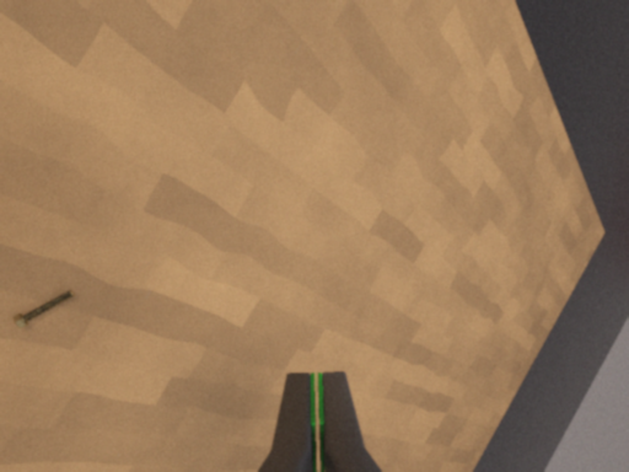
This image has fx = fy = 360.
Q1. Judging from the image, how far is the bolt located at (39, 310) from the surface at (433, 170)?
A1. 280 mm

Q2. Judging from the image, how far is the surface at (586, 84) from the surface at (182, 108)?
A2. 2037 mm

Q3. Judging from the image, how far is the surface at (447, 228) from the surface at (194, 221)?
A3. 235 mm

